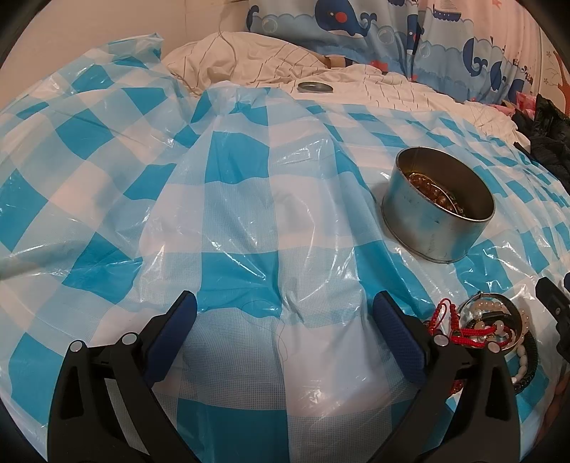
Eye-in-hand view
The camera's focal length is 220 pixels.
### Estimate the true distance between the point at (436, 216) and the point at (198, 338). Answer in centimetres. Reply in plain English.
Best guess: 15.7cm.

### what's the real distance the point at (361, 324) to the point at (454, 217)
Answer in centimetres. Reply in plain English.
About 9.1cm apart.

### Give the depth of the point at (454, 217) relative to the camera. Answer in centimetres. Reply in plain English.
The point at (454, 217) sits about 11.0cm away.

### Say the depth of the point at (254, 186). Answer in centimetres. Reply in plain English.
Around 15.8cm.

